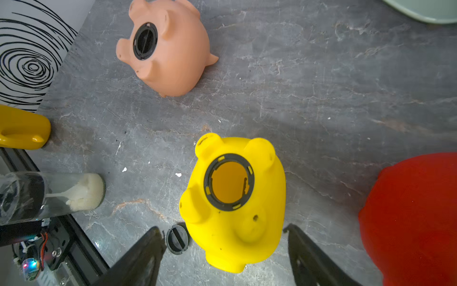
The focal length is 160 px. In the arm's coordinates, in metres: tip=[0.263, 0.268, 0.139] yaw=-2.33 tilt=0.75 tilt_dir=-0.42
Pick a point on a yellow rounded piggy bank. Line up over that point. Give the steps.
Yellow rounded piggy bank: pixel (232, 203)
Going straight down, the gripper lands at: (235, 222)
Gap right in the image ≈ -0.005 m
Gap up in the image ≈ 0.012 m
Image right, in the arm's axes = (cos(yaw), sin(yaw)) = (cos(-2.33), sin(-2.33)) = (-0.688, -0.725)
Image up, in the arm's axes = (-sin(yaw), cos(yaw)) = (0.725, -0.688)
Move = gap right × image right + gap up × image up = -0.005 × (-0.688, -0.725) + 0.012 × (0.725, -0.688) = (0.012, -0.005) m
Goal = tip + move = (0.263, 0.268) + (0.012, -0.005) = (0.275, 0.263) m
Length of the move = √(0.012² + (-0.005)²) = 0.013 m
Lined up to begin with (within 0.02 m)? 0.013 < 0.02, so yes
